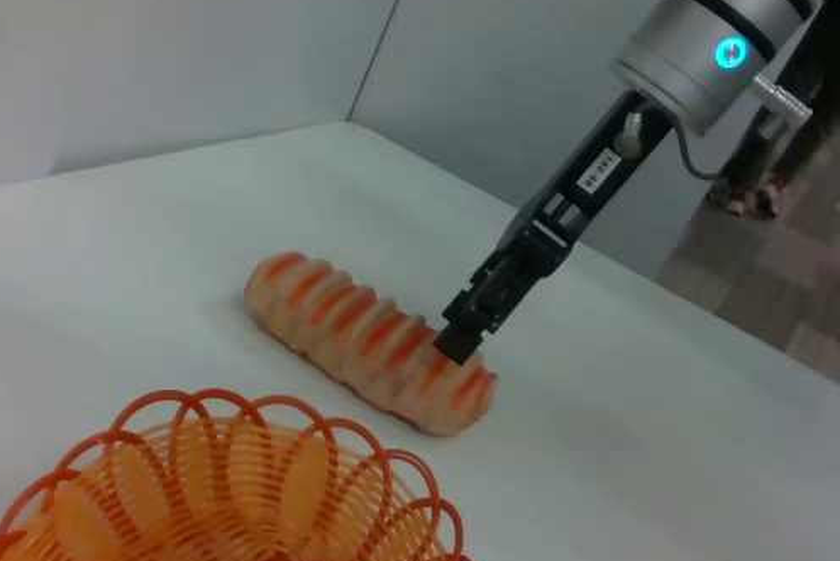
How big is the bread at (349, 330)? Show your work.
True size: about 14.0 cm
Edge pixels: (255, 267), (481, 418)
Size in pixels = sqrt((481 - 255)^2 + (418 - 267)^2) = 272 px
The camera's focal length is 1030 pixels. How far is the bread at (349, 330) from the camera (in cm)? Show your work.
Distance = focal length * true size / size in pixels = 1030 * 14.0 / 272 = 53.0 cm
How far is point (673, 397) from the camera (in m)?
0.656
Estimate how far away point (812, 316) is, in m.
3.078
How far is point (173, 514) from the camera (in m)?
0.373
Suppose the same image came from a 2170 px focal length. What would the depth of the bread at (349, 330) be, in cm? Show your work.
Distance = focal length * true size / size in pixels = 2170 * 14.0 / 272 = 111.7 cm
